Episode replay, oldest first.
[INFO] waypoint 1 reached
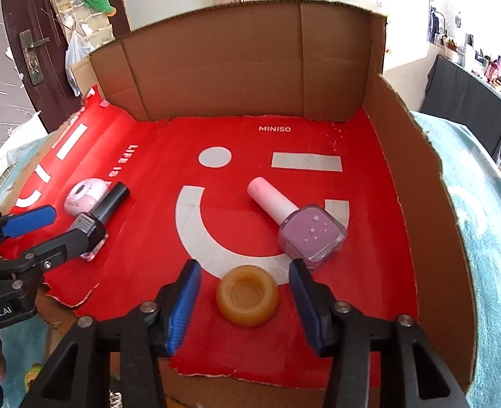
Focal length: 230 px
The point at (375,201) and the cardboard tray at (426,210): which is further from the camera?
point at (375,201)
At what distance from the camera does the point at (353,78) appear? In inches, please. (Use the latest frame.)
7.5
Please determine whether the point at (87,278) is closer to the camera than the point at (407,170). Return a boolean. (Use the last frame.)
False
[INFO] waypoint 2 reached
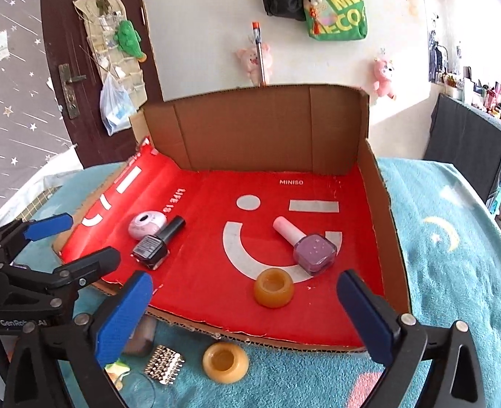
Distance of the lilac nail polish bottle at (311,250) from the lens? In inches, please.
8.1
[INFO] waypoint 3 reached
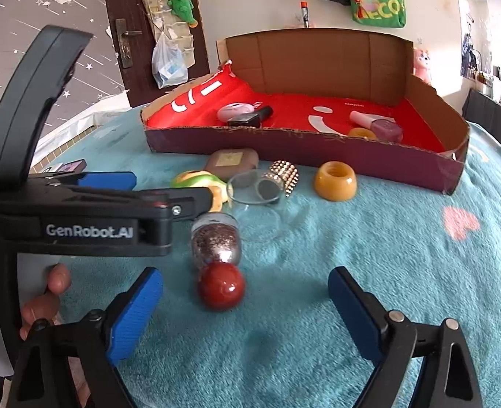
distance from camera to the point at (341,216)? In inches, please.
6.1
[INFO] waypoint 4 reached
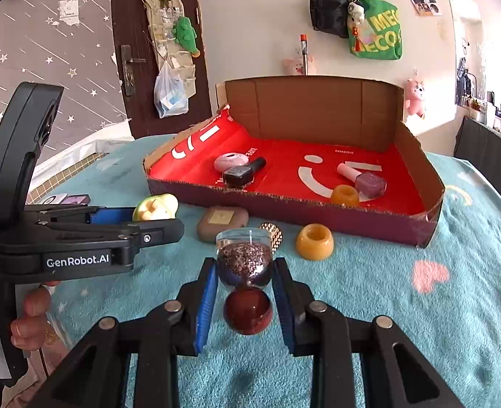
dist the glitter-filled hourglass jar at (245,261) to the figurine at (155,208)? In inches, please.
3.6
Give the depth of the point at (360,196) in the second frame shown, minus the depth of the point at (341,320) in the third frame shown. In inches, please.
6.2
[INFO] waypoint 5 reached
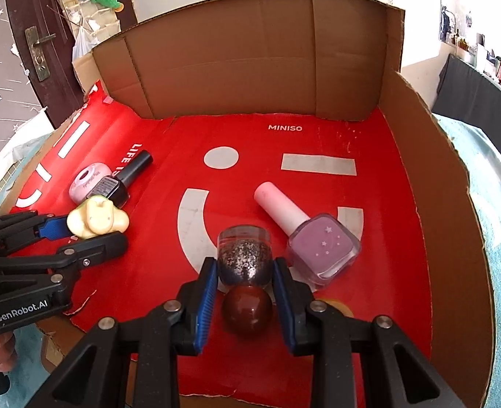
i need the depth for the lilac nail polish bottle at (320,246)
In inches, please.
4.6
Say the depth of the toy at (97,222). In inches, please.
5.0
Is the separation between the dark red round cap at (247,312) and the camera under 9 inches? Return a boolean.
True
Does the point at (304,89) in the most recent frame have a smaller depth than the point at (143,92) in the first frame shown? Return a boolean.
True
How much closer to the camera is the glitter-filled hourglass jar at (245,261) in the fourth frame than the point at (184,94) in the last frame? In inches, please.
5.3
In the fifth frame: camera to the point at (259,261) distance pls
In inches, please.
4.3
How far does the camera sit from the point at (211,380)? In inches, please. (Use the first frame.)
3.4
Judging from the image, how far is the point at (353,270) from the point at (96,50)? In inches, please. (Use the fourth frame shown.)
40.0
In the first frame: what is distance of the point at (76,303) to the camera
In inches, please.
4.6
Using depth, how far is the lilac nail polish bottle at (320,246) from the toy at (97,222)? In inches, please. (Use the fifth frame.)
5.6
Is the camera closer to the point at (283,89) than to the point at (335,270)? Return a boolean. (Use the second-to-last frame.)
False
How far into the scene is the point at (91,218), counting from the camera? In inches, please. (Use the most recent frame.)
4.9
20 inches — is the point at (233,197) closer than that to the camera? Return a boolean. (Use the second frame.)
True
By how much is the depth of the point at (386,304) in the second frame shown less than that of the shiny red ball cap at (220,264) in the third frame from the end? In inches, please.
1.6
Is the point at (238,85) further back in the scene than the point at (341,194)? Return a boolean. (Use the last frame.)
True
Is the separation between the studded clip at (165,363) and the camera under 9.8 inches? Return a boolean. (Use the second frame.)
True
